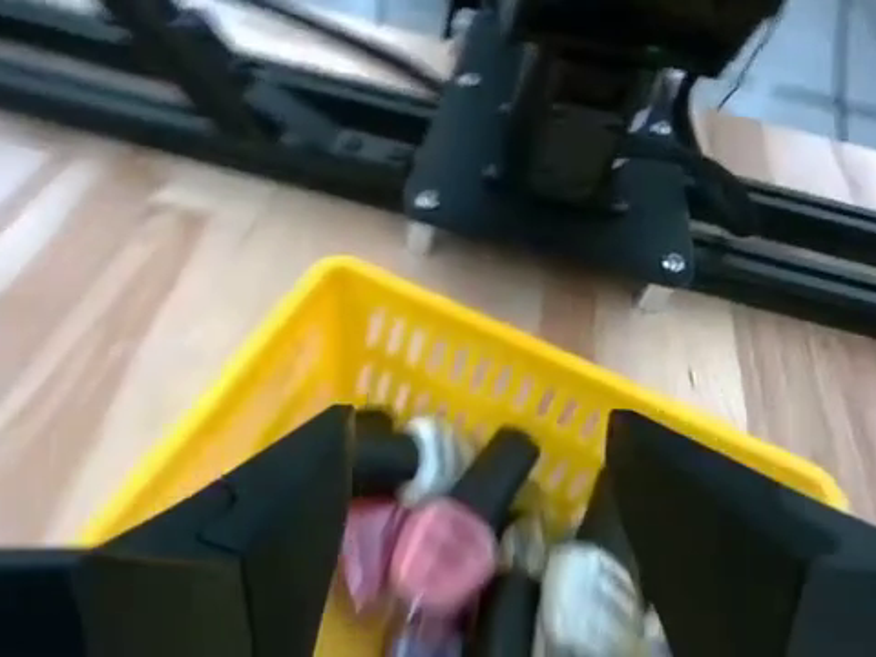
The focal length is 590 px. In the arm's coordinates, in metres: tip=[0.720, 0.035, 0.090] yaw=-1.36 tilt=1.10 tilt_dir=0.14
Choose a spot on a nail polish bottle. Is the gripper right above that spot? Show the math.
Nail polish bottle: at (448, 541)
Spot straight below the gripper: (438, 547)
Offset right in the image ≈ 0.002 m
Offset up in the image ≈ 0.002 m
Image right, in the arm's axes = (cos(yaw), sin(yaw)) = (cos(-1.36), sin(-1.36)) = (0.209, -0.978)
Image up, in the arm's axes = (-sin(yaw), cos(yaw)) = (0.978, 0.209)
Move = offset right · image right + offset up · image up = 0.002 · (0.209, -0.978) + 0.002 · (0.978, 0.209) = (0.002, -0.002) m
Target = tip + move = (0.720, 0.035) + (0.002, -0.002) = (0.722, 0.033) m
Length of the move = √(0.002² + (-0.002)²) = 0.003 m
Lined up (within 0.02 m)? 0.003 < 0.02, so yes
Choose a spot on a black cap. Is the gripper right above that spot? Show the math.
Black cap: at (488, 486)
Spot straight below the gripper: (438, 547)
Offset right in the image ≈ 0.014 m
Offset up in the image ≈ 0.017 m
Image right, in the arm's axes = (cos(yaw), sin(yaw)) = (cos(-1.36), sin(-1.36)) = (0.209, -0.978)
Image up, in the arm's axes = (-sin(yaw), cos(yaw)) = (0.978, 0.209)
Move = offset right · image right + offset up · image up = 0.014 · (0.209, -0.978) + 0.017 · (0.978, 0.209) = (0.020, -0.010) m
Target = tip + move = (0.720, 0.035) + (0.020, -0.010) = (0.740, 0.025) m
Length of the move = √(0.020² + (-0.010)²) = 0.022 m
Lined up (within 0.02 m)? 0.022 ≥ 0.02, so no
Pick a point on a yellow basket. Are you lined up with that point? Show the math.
Yellow basket: at (365, 340)
Spot straight below the gripper: (438, 547)
Offset right in the image ≈ -0.023 m
Offset up in the image ≈ 0.064 m
Image right, in the arm's axes = (cos(yaw), sin(yaw)) = (cos(-1.36), sin(-1.36)) = (0.209, -0.978)
Image up, in the arm's axes = (-sin(yaw), cos(yaw)) = (0.978, 0.209)
Move = offset right · image right + offset up · image up = -0.023 · (0.209, -0.978) + 0.064 · (0.978, 0.209) = (0.058, 0.036) m
Target = tip + move = (0.720, 0.035) + (0.058, 0.036) = (0.778, 0.071) m
Length of the move = √(0.058² + 0.036²) = 0.068 m
Lined up (within 0.02 m)? 0.068 ≥ 0.02, so no
